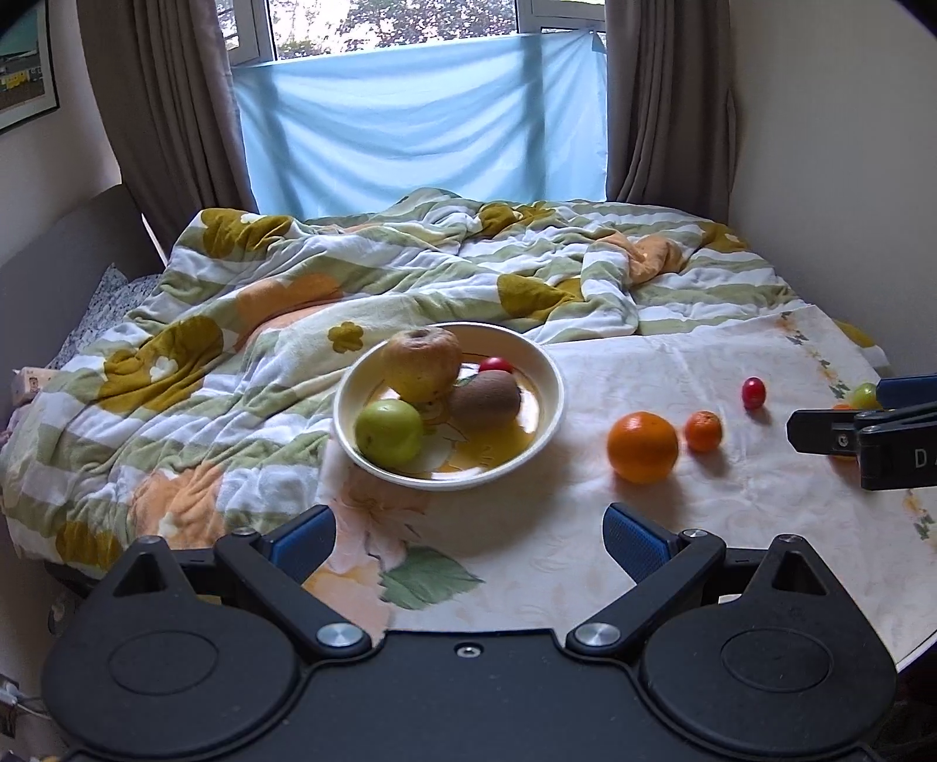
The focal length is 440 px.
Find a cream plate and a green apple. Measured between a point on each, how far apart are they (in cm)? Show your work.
Cream plate: pixel (548, 376), depth: about 37.5 cm
Green apple: pixel (388, 431), depth: about 31.2 cm
Difference in the image plane: about 13.5 cm
Depth difference = 37.5 - 31.2 = 6.3 cm
Total distance = sqrt(difference in the image plane^2 + depth difference^2) = sqrt(13.5^2 + 6.3^2) = 14.9 cm
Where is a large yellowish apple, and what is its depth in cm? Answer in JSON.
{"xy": [420, 371], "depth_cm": 35.0}
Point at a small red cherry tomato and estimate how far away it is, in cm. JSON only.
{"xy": [495, 365], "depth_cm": 38.6}
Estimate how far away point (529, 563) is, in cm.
28.2
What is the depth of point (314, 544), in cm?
12.3
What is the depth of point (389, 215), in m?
1.170
